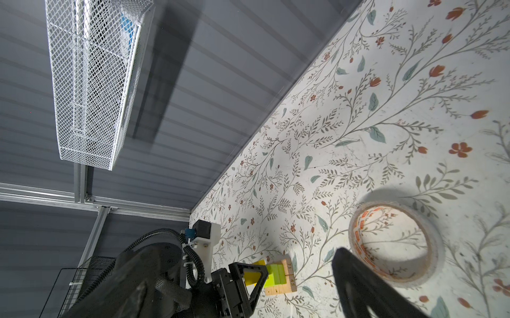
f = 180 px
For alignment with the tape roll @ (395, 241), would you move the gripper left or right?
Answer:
Right, as far as I can tell.
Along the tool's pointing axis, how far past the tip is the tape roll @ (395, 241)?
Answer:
About 9.3 centimeters, forward only.
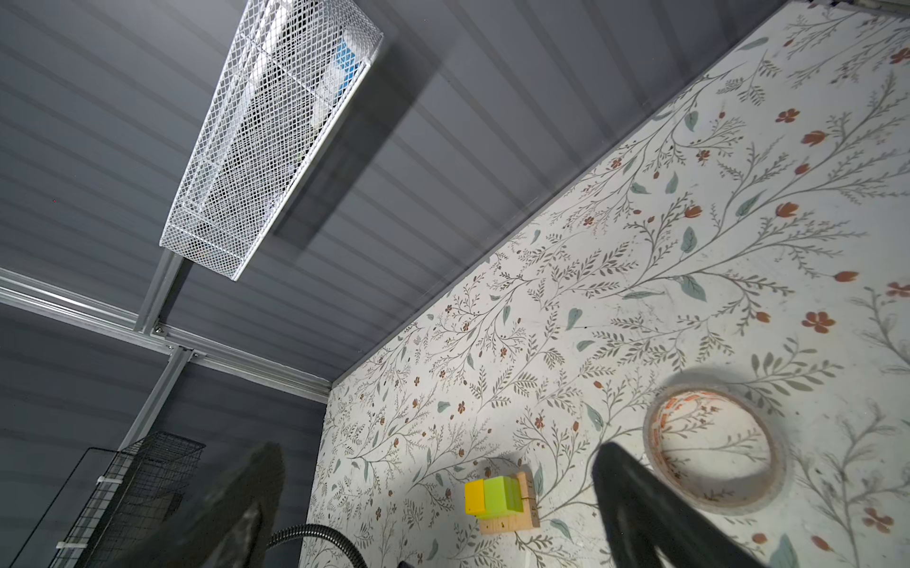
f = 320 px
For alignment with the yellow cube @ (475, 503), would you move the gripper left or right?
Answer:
Right, as far as I can tell.
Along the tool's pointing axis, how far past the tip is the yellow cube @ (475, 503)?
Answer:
About 15.4 centimeters, forward only.
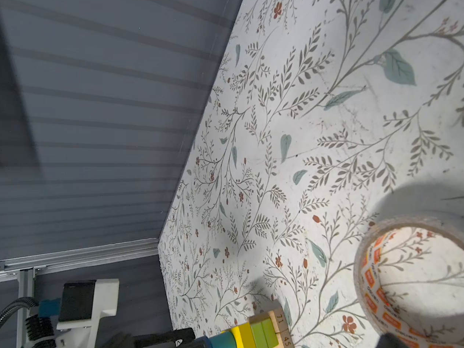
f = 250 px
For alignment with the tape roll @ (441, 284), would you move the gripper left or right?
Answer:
Right, as far as I can tell.
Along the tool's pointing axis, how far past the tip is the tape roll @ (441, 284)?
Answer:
About 6.3 centimeters, forward only.
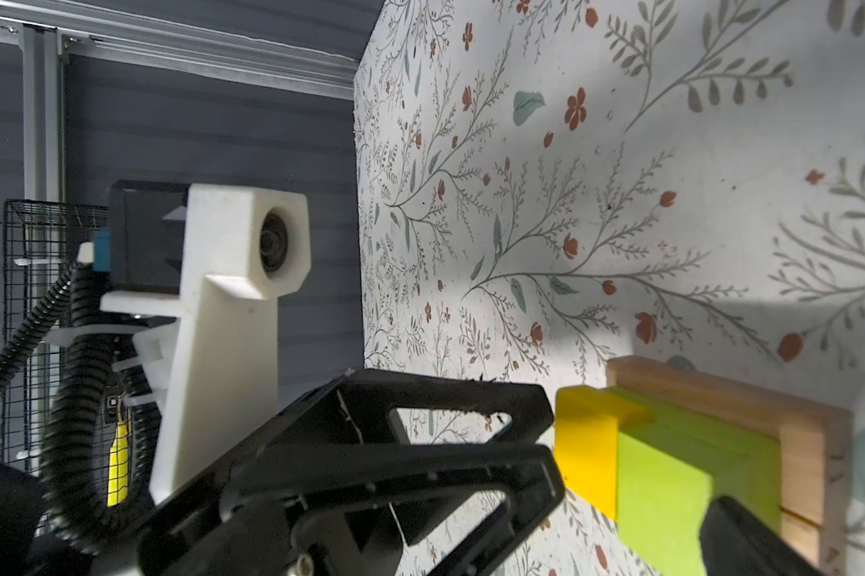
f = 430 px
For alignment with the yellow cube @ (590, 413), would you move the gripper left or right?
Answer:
Right, as far as I can tell.
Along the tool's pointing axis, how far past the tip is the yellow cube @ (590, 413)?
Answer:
About 3.9 centimeters, forward only.
